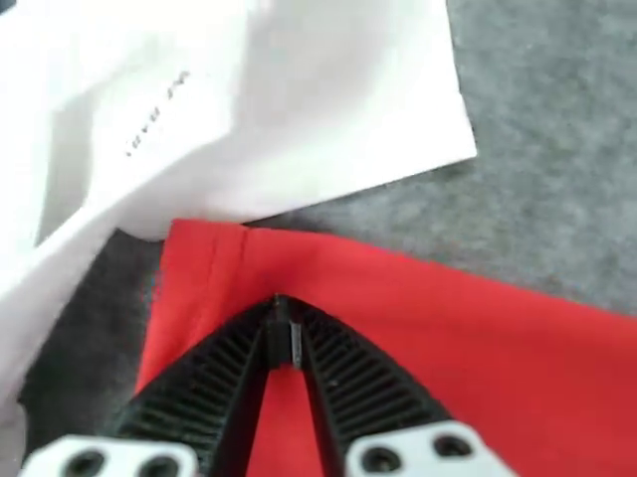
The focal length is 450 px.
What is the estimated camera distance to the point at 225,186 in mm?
113

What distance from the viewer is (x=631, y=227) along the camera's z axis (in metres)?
0.113

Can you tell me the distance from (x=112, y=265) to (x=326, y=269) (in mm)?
54

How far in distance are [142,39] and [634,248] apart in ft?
0.428

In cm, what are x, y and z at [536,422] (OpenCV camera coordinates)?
(6.0, 4.9, 11.9)

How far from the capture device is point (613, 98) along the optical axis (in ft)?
0.359

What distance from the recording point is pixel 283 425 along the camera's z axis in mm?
119

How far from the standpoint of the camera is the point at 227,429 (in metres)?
0.084

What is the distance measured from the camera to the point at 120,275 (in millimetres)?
114

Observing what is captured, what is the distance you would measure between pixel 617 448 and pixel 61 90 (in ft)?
0.552

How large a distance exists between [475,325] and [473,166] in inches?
1.58

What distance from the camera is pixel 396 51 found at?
109mm

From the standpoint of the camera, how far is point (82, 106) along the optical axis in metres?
0.109

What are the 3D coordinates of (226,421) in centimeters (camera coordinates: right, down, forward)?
(-1.5, 3.5, 8.4)

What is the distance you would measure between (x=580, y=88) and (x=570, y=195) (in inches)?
1.00

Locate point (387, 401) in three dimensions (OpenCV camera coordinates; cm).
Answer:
(1.5, 3.2, 8.8)

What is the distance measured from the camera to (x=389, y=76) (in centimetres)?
10.9

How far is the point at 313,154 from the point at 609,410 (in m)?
0.102
